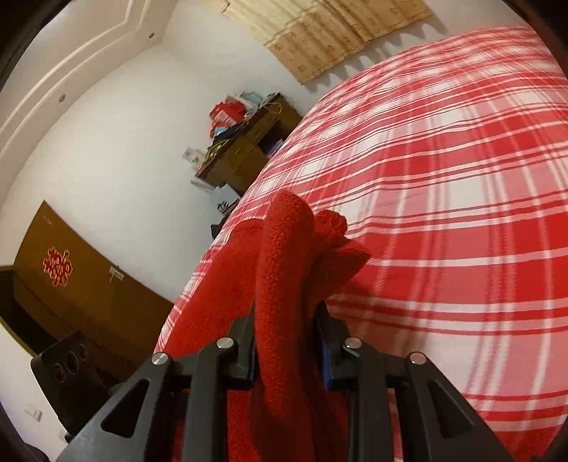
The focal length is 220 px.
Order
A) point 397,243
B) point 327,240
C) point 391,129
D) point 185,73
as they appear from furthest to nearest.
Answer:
point 185,73 > point 391,129 > point 397,243 > point 327,240

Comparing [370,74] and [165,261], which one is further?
[165,261]

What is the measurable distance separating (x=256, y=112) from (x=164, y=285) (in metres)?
1.878

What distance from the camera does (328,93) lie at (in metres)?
0.973

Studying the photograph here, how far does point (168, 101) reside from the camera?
5.801 ft

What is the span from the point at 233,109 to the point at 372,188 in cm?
230.3

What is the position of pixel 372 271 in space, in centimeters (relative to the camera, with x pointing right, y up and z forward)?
(8.5, -2.6, 20.2)

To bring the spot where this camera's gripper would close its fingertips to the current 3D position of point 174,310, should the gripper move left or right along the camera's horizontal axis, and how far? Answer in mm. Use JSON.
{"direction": "left", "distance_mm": 337}

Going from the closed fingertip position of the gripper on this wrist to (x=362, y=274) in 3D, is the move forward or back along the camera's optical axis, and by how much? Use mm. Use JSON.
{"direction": "forward", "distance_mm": 80}

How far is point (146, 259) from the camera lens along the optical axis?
174.8cm

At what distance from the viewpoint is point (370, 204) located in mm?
258

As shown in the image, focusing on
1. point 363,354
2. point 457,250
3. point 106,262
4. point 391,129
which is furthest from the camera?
point 106,262

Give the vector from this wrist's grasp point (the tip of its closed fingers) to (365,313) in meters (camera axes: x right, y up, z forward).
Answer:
(0.070, -0.024, 0.051)

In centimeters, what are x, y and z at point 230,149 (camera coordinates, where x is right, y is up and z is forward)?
(-45.8, 78.9, 165.6)

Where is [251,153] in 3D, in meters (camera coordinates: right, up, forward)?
(-0.300, 0.793, 1.766)

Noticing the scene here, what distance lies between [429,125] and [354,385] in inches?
13.96

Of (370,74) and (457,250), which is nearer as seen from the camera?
(457,250)

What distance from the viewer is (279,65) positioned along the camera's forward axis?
166.9cm

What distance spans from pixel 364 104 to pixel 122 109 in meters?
2.408

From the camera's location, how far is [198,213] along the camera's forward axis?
2049 millimetres

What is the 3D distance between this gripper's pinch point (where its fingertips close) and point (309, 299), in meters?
0.036

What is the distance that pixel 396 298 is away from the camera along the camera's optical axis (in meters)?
0.166

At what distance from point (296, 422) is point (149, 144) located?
2.388 metres

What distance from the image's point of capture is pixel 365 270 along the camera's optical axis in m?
0.209

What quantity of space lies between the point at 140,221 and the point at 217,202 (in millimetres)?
799

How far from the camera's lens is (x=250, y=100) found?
6.805 feet

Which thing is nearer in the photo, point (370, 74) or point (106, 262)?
point (370, 74)
